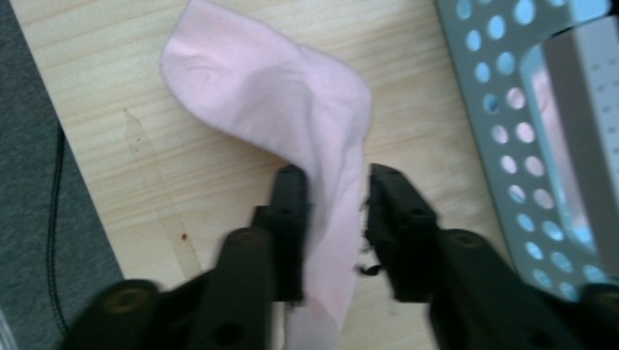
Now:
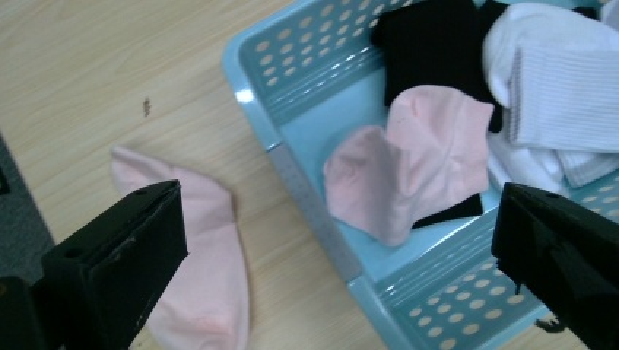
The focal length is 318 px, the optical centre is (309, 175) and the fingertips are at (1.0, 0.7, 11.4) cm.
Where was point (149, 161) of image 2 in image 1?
[248, 24]
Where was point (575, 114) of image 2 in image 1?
out of view
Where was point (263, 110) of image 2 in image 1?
out of view
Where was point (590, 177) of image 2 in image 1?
out of view
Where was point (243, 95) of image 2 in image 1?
out of view
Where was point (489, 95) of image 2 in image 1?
out of view
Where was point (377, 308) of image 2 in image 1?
out of view
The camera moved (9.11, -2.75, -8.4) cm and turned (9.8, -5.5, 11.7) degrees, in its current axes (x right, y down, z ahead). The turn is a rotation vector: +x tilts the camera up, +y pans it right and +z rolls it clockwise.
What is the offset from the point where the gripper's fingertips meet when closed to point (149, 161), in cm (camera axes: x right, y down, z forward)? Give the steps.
Match in image 1: (248, 24)
Lens distortion: small
With the camera's turn undone = (248, 24) rotated by (-9.8, 5.5, -11.7) degrees = (260, 99)
Disparity in x = 260 - 149 = 111 px
Pixels from centre = 260 - 309 = -49 px
Depth = (focal length · move right - pixels from centre · move ahead) / disparity = (318 · 9.11 - (-49) · (-8.4)) / 111 = (2896.98 - 411.6) / 111 = 2485.38 / 111 = 22.4 cm
Right of the camera = (x - centre x) · depth / focal length = (149 - 309) · 22.4 / 318 = -11.3 cm
Down from the camera = (y - centre y) · depth / focal length = (161 - 175) · 22.4 / 318 = -1.0 cm
From the fingertips = (right, down, depth) - fingertips = (-11.3, -1.0, 22.4) - (1.0, 0.7, 11.4) = (-12.3, -1.7, 11.0) cm
Would closing now pinch that exact spot? no
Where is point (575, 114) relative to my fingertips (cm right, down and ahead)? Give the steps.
Match in image 1: out of view, so can't triangulate
Depth by eye ≈ 22.8 cm
Right of the camera ≈ 19.3 cm
Down from the camera ≈ -4.4 cm
From the fingertips = (right, down, depth) - fingertips = (19.3, -4.4, 22.8) - (1.0, 0.7, 11.4) = (18.3, -5.1, 11.4) cm
Would closing now pinch that exact spot? no
